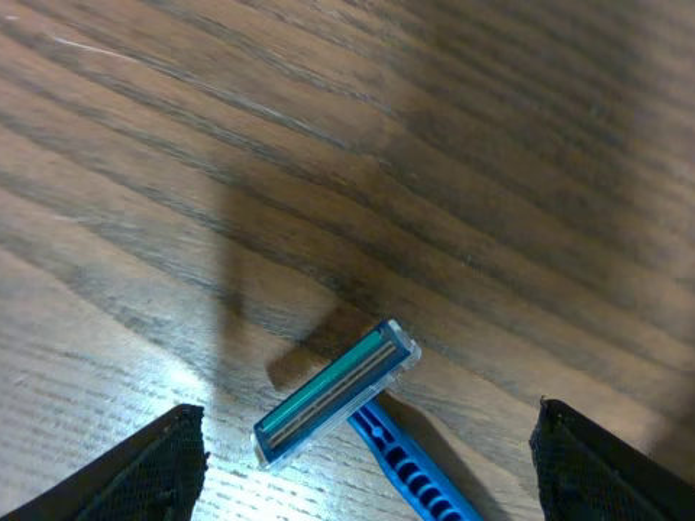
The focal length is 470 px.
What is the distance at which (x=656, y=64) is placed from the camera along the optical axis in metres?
0.118

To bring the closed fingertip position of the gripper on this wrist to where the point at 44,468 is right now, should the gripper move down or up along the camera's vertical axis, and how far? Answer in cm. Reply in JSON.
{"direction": "down", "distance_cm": 1.9}

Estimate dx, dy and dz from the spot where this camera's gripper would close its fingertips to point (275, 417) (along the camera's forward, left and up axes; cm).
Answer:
(1.1, 1.8, -0.2)

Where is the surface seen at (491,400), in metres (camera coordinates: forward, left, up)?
(0.124, -0.038, -0.037)

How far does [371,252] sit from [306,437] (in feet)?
0.152

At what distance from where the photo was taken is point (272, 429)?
10.5 cm

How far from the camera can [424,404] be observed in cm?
12.3

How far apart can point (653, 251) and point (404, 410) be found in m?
0.078

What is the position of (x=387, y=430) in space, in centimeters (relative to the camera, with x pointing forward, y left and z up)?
(11.7, -1.0, -4.2)

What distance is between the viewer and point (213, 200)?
0.380 feet

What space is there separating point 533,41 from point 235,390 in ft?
0.379

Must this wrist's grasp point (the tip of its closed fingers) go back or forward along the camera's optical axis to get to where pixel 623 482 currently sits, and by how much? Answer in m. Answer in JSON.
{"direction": "back", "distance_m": 0.031}

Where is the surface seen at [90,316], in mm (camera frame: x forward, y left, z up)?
(117, 63, -14)

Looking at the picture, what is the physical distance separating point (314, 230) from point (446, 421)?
0.200 feet

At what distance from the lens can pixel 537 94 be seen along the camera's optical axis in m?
0.117

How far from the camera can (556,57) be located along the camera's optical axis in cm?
11.6

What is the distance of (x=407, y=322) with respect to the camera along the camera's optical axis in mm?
121

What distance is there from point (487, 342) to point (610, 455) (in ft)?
0.178

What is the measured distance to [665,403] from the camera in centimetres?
12.6

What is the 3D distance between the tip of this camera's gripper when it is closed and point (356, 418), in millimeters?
22

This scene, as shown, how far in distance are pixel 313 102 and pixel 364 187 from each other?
24mm

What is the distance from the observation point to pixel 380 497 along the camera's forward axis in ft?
0.409
